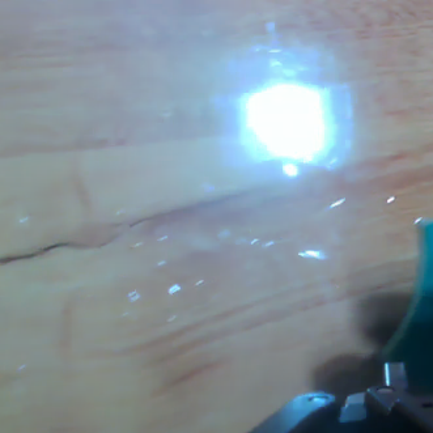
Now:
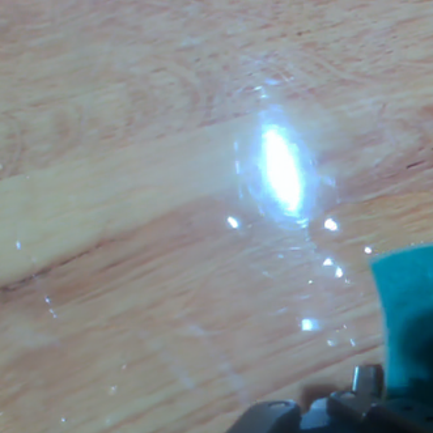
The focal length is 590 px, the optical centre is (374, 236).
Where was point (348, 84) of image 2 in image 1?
[423, 110]
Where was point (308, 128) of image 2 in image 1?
[393, 135]
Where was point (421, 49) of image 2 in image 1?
out of view
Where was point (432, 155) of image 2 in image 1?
out of view
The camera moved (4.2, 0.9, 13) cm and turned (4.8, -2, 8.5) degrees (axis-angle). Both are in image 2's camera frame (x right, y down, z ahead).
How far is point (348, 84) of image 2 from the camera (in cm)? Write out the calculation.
Same point in image 1: (423, 110)
Lens distortion: small
With the camera's turn undone = (423, 110) rotated by (-4.8, 2, -8.5) degrees = (428, 153)
Shift in x = 428 - 348 = 80 px
Pixels from centre = 428 - 374 = 54 px
Depth = (focal length · move right - pixels from centre · move ahead) / shift = (590 · 4.2 - 54 · 13) / 80 = (2478 - 702) / 80 = 1776 / 80 = 22.2 cm
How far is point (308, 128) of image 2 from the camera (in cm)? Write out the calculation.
Same point in image 1: (393, 135)
Lens distortion: small
With the camera's turn undone = (393, 135) rotated by (-4.8, 2, -8.5) degrees = (402, 182)
Shift in x = 402 - 308 = 94 px
Pixels from centre = 402 - 374 = 28 px
Depth = (focal length · move right - pixels from centre · move ahead) / shift = (590 · 4.2 - 28 · 13) / 94 = (2478 - 364) / 94 = 2114 / 94 = 22.5 cm
